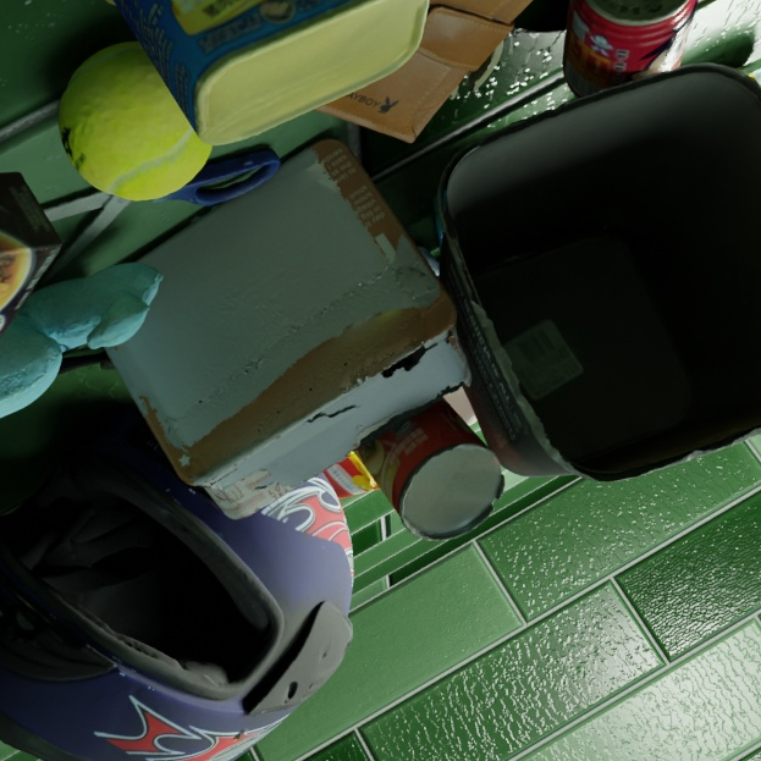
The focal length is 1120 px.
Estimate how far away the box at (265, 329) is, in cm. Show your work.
Opposite edges: (140, 413), (416, 245)
Real span ~ 18.6 cm
Apparent span = sqrt((416 - 140)**2 + (413 - 245)**2) = 323 px
Distance from the camera = focal length * real span / apparent span = 1120 * 18.6 / 323 = 64.5 cm
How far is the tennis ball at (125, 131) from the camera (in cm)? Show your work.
Opposite edges: (82, 63), (174, 192)
Real span ~ 6.6 cm
Apparent span = sqrt((174 - 82)**2 + (192 - 63)**2) = 158 px
Distance from the camera = focal length * real span / apparent span = 1120 * 6.6 / 158 = 46.8 cm
